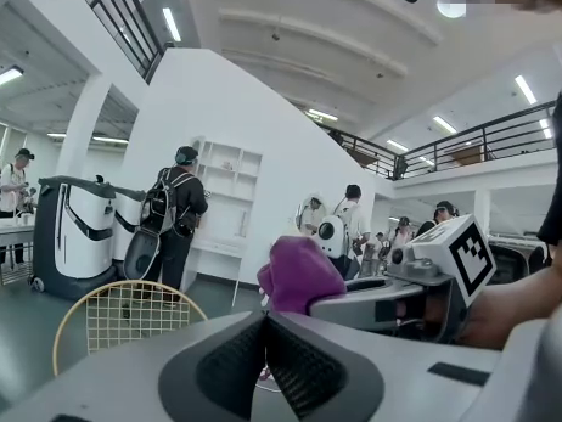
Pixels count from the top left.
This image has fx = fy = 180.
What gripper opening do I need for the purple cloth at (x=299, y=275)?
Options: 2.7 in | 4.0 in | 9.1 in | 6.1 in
2.7 in
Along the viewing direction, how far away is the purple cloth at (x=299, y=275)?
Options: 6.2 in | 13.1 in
6.2 in
